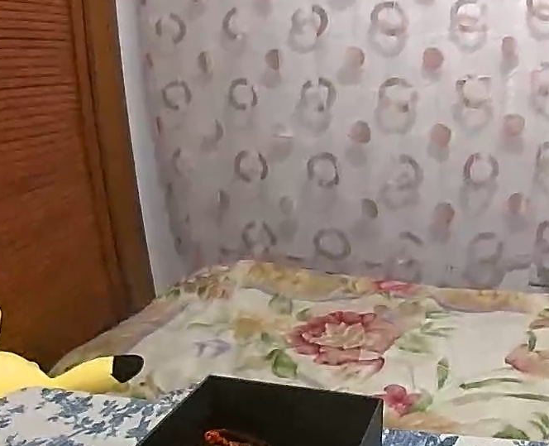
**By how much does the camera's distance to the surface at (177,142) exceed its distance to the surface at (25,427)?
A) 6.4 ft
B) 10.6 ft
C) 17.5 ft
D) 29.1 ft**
A)

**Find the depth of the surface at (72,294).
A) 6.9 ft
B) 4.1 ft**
B)

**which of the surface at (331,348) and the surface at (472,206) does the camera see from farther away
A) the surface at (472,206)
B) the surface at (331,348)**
A)

